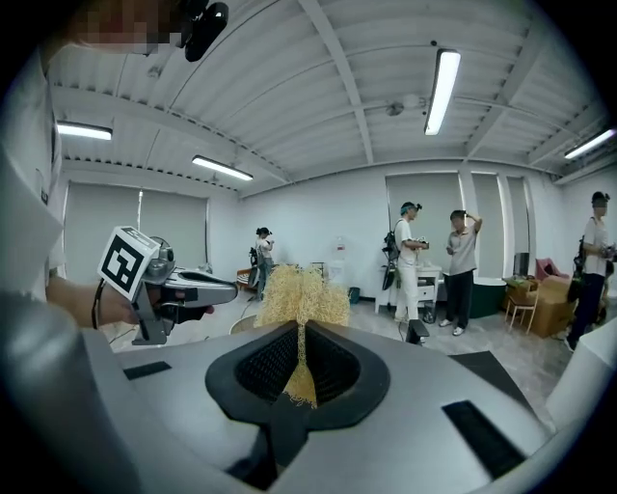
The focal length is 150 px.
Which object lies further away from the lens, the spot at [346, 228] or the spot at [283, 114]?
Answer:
The spot at [346, 228]
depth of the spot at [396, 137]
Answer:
1.73 metres
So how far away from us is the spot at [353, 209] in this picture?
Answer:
2.69 metres
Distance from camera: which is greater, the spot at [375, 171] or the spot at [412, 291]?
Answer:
The spot at [375, 171]
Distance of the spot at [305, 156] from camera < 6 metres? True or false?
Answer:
True
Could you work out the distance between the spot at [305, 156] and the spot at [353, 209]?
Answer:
1.34 metres
